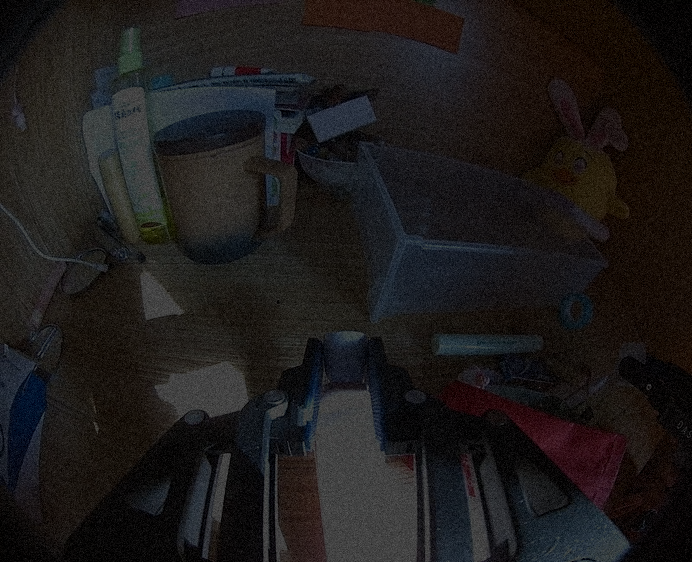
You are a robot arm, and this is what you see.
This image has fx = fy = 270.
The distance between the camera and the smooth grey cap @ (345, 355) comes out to 109 mm.
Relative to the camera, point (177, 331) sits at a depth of 163 mm.
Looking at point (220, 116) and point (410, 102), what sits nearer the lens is point (220, 116).
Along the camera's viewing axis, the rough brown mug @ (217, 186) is 156 mm out.
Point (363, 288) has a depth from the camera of 214 mm.
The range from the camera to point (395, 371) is 90 mm.
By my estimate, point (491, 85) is 269 mm from the camera.
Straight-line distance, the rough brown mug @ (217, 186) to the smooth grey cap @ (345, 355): 137 mm.
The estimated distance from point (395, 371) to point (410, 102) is 355 mm.
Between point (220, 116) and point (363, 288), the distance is 184 mm.
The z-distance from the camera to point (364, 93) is 251 mm.
